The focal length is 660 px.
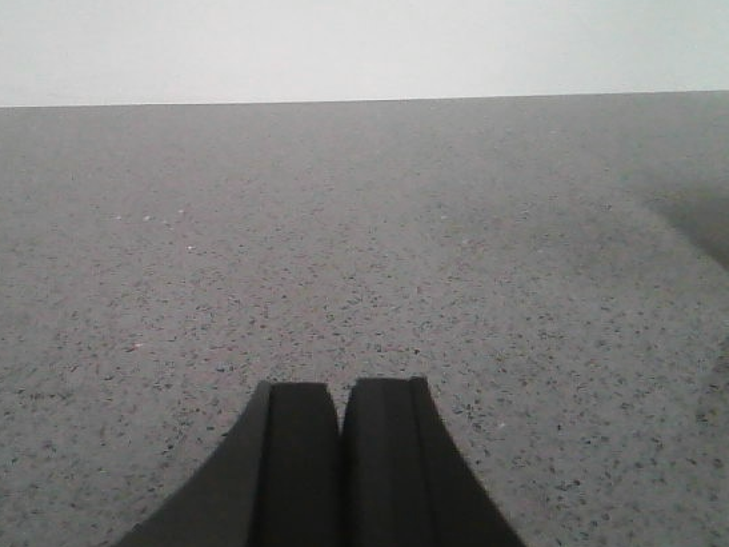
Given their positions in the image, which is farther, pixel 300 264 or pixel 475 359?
pixel 300 264

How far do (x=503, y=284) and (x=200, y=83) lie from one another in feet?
1.37

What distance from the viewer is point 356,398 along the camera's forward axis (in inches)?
4.03

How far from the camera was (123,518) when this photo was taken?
21.3 centimetres

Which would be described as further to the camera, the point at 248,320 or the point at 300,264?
the point at 300,264

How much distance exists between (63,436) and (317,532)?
19.8 centimetres

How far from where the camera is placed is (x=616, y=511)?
0.723ft

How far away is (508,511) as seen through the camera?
8.62 inches

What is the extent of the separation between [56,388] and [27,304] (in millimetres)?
73

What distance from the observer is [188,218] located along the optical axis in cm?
40.9

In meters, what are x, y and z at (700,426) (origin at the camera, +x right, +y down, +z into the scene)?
(0.126, 0.057, 0.256)

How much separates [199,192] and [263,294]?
0.478 feet

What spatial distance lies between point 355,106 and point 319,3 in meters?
0.10

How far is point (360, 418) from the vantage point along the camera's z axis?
0.10 metres

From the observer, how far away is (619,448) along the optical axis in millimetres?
245

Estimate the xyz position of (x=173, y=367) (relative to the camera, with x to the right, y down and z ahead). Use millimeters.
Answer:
(-81, 40, 278)

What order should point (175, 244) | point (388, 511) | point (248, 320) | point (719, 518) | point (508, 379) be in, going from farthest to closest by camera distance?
1. point (175, 244)
2. point (248, 320)
3. point (508, 379)
4. point (719, 518)
5. point (388, 511)

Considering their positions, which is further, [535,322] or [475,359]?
[535,322]

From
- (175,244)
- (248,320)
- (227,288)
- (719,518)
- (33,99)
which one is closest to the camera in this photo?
(719,518)

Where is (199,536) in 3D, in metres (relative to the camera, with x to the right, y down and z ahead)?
(-0.018, 0.029, 0.072)

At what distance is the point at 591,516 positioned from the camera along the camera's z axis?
8.60 inches

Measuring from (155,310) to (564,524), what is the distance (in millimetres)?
202

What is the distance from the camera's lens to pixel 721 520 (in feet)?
0.72
